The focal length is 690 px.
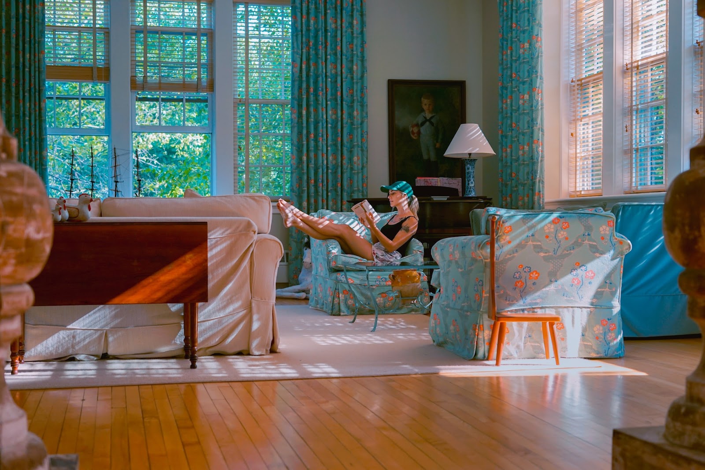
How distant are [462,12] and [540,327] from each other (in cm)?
520

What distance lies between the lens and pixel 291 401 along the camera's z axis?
2723 mm

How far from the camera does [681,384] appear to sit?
2.98 metres

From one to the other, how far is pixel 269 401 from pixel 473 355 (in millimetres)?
1265

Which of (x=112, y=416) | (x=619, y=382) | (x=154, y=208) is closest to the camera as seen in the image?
(x=112, y=416)

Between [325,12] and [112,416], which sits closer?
[112,416]

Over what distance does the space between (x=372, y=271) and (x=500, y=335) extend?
1.66 meters

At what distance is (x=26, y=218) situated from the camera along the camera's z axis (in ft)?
2.68

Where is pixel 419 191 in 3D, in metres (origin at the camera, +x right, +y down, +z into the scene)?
(0.67, -0.43, 6.89)

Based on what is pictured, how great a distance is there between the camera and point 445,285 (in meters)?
3.89

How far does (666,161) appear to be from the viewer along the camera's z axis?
4941 mm

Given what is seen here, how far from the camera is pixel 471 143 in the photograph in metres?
6.53

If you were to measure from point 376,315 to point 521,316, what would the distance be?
1.34 m

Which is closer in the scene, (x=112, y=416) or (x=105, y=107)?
(x=112, y=416)

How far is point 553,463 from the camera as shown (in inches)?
77.2

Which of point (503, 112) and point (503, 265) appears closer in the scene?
point (503, 265)

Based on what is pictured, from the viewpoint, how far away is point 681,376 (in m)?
3.16

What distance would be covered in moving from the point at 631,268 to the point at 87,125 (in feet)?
18.2

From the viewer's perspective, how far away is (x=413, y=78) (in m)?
7.70

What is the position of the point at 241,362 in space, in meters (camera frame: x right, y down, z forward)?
(-0.57, 0.65, 3.50)

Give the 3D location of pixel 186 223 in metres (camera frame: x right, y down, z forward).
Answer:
(-0.80, -0.06, 3.30)

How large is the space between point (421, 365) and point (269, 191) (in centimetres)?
449

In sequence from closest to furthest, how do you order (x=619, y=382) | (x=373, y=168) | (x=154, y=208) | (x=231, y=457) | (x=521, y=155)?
(x=231, y=457) < (x=619, y=382) < (x=154, y=208) < (x=521, y=155) < (x=373, y=168)
